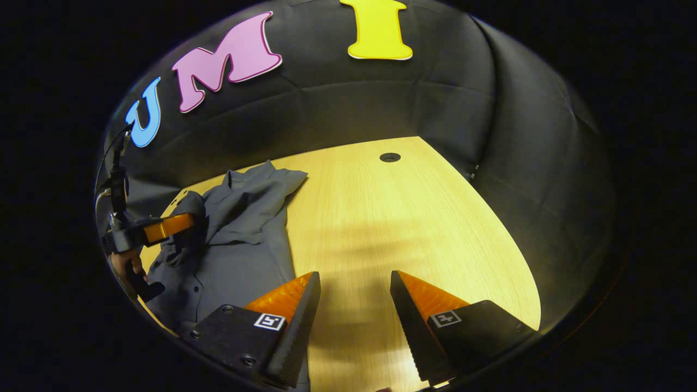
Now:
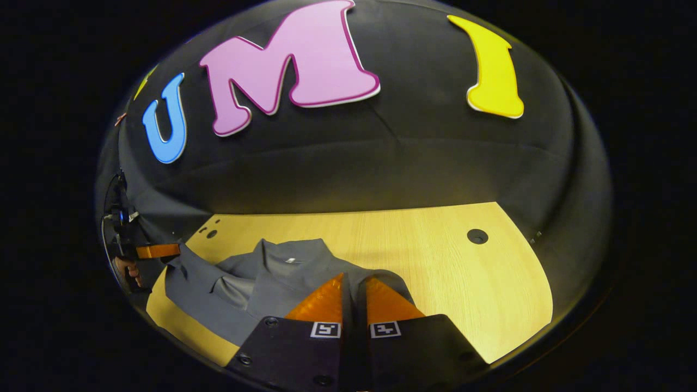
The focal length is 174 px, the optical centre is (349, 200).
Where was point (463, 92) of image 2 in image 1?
[345, 49]
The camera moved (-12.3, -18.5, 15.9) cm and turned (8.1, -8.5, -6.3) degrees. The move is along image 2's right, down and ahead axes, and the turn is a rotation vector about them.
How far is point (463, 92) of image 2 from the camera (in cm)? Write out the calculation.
Match in image 1: (345, 49)
Lens distortion: too large to triangulate
Estimated depth ≈ 20.3 cm
